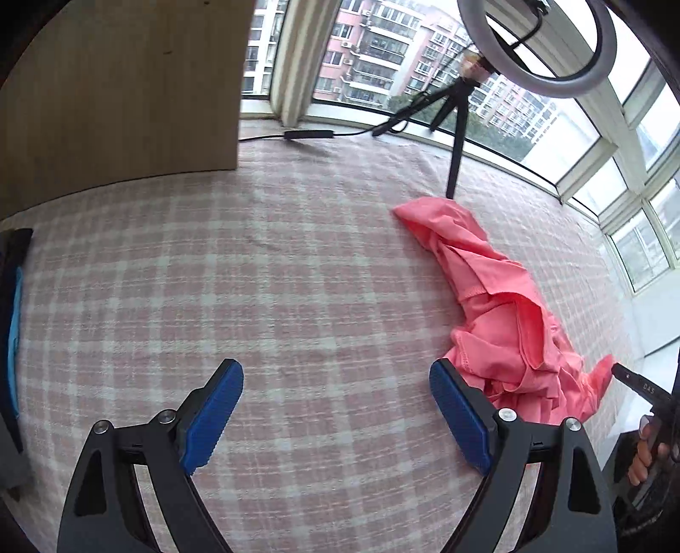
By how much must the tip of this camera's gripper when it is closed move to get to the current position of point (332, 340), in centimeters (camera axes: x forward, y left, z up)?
(8.1, 0.3, -0.8)

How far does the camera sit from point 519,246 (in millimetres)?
358

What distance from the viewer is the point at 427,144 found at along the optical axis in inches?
16.25

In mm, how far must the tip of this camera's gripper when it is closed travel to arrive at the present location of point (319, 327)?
84

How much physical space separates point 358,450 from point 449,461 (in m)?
0.093

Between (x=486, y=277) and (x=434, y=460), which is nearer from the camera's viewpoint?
(x=434, y=460)

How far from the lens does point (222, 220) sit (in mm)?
234

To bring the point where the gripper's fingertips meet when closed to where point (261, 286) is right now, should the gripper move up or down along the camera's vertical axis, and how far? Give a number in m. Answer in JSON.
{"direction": "up", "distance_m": 0.036}

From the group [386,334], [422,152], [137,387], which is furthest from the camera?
[422,152]

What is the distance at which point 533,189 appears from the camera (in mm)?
521

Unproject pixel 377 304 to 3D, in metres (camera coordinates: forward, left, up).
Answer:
(0.237, -0.037, -0.015)

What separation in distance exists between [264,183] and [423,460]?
319mm

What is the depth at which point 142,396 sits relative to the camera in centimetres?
14.8

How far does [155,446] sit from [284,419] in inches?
5.36

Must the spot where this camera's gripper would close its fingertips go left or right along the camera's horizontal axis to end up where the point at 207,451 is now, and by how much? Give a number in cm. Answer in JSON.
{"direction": "left", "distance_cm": 4.1}

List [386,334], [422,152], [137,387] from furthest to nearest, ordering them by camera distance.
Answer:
[422,152] > [386,334] > [137,387]

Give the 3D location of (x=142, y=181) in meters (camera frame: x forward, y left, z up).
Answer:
(0.229, 0.233, 0.128)

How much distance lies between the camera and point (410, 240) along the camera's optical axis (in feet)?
0.937

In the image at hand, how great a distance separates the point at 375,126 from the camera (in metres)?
0.364

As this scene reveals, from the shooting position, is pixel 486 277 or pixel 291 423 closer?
pixel 291 423

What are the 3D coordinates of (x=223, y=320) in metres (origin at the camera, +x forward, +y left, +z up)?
(0.194, 0.090, -0.026)

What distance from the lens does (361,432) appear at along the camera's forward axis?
183 millimetres

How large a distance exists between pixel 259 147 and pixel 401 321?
0.273 metres

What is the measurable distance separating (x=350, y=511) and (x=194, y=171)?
0.378m

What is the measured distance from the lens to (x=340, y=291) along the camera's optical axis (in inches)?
9.19

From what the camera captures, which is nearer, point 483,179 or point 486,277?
point 486,277

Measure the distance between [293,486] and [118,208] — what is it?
12.65 inches
